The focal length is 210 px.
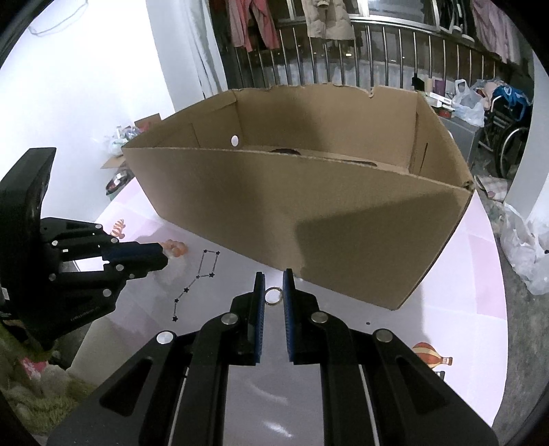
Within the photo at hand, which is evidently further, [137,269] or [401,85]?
[401,85]

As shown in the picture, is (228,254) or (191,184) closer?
(191,184)

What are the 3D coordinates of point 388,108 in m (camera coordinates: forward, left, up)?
(0.208, -0.147, 0.152)

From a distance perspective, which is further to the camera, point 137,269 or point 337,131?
point 337,131

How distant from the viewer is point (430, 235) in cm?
7.4

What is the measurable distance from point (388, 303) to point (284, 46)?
7.954 ft

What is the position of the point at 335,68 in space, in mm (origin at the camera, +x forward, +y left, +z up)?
(1612, -639, 1603)

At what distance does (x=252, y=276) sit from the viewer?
17.9cm

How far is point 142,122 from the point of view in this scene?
1.20 meters

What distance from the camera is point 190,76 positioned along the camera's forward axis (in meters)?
1.04

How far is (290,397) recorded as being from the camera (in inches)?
4.16

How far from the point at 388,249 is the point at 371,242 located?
1.0cm

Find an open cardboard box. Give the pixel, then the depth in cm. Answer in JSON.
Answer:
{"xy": [308, 205], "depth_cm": 10.2}

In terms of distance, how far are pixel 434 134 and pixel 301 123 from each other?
209 mm

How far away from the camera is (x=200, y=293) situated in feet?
0.57

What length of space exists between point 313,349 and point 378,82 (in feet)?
7.58

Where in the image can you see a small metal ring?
(273,295)

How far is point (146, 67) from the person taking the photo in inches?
33.38

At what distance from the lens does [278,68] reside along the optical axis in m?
1.84
